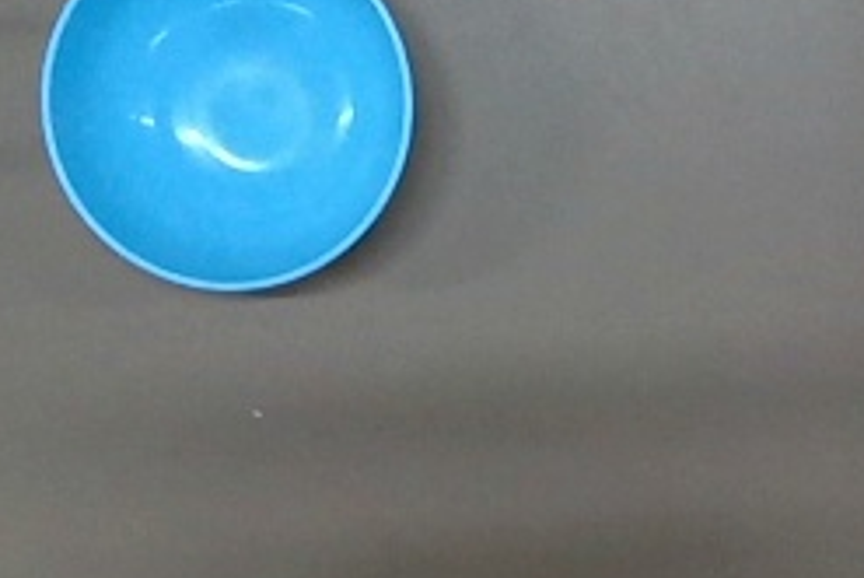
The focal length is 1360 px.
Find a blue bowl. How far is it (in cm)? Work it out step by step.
Position in the image: (229, 103)
Edge pixels: (40, 103), (414, 103)
Span in pixels = 414 - 40 = 374 px
Physical span ~ 13.7 cm
Distance from the camera = focal length * physical span / span in pixels = 1360 * 13.7 / 374 = 49.8 cm
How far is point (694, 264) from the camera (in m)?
0.541
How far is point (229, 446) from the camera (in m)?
0.552
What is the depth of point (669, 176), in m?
0.537
